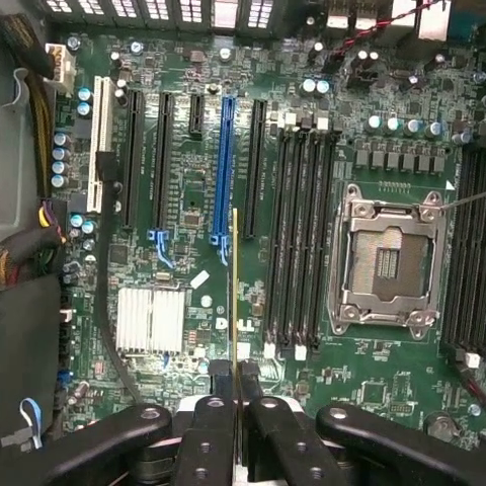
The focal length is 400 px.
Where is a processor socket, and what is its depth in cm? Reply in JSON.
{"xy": [389, 243], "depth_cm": 26.9}
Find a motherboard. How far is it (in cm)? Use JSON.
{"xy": [361, 286], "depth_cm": 27.1}
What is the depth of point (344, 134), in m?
0.27
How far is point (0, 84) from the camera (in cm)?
21.1
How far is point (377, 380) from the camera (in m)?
0.28
